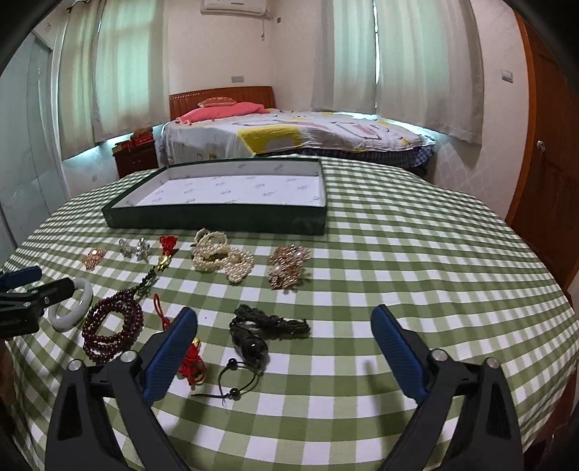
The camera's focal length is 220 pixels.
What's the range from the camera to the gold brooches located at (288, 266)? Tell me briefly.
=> The depth is 7.2in.
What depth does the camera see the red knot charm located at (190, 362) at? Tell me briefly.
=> Around 4.5in.
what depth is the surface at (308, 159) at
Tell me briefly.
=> Approximately 15.2in.
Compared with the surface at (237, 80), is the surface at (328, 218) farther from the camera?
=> No
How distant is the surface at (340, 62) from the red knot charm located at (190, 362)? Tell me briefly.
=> Roughly 88.4in in a straight line.
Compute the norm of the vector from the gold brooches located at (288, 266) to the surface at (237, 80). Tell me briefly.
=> 117.5in
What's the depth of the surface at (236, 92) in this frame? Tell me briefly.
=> Roughly 87.1in from the viewpoint.
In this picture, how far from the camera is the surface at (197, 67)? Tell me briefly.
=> Roughly 71.3in.
